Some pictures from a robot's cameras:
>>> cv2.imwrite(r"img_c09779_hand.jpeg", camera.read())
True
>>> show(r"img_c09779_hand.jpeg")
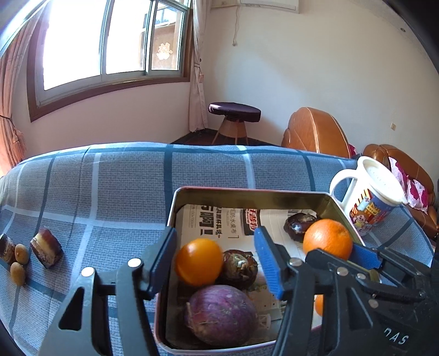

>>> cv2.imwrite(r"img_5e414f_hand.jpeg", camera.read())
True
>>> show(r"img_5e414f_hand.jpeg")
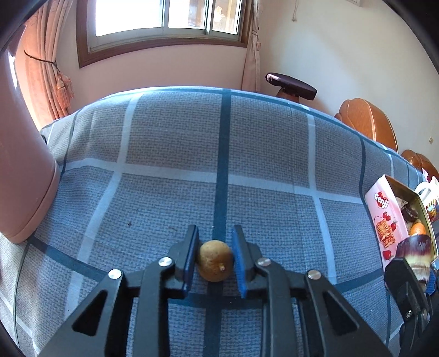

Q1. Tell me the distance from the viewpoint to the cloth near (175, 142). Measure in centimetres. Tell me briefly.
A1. It's about 15.7cm away.

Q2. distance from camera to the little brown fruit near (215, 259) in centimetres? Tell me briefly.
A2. Around 9.6cm.

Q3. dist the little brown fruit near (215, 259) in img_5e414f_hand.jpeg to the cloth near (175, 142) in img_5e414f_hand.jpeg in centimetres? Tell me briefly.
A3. approx 11.4cm

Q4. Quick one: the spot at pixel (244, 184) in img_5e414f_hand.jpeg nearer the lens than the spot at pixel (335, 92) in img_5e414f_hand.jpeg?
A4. yes

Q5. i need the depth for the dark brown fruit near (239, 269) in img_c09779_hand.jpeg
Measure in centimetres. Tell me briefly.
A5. The dark brown fruit near (239, 269) in img_c09779_hand.jpeg sits about 12.4cm away.

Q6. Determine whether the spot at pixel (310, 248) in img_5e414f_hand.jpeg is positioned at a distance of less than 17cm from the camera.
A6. yes

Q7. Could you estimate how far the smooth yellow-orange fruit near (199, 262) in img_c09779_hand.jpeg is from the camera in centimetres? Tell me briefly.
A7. Estimated at 11.2cm.

